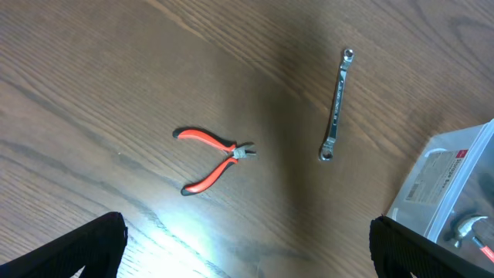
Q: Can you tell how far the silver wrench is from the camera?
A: The camera is 0.351 metres from the silver wrench.
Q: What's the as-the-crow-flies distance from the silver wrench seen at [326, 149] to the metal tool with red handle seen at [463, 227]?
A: 0.223 metres
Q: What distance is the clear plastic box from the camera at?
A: Around 0.270 metres.
